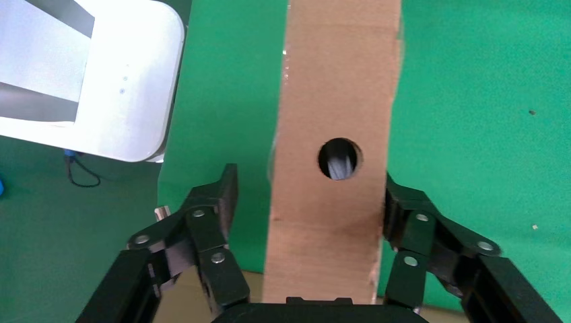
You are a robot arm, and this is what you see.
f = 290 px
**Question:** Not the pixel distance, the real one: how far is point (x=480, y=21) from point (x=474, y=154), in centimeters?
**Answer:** 16.1

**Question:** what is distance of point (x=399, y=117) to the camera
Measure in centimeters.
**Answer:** 35.4

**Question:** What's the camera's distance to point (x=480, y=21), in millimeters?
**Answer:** 349

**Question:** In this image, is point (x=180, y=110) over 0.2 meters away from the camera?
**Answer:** yes

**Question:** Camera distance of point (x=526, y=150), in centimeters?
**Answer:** 34.1

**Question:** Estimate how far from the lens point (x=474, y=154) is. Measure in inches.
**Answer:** 13.7

